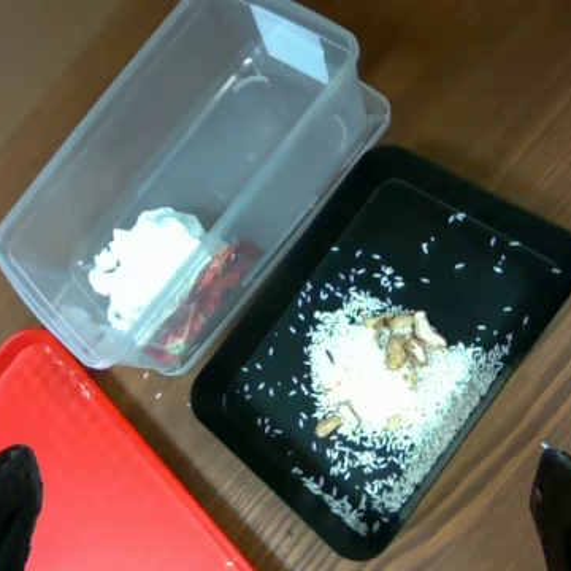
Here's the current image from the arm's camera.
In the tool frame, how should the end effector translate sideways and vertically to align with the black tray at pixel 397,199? Right by 9.2 centimeters, then down by 4.4 centimeters
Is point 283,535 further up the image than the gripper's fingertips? No
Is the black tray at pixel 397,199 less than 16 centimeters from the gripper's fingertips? No
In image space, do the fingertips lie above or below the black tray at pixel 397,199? Below
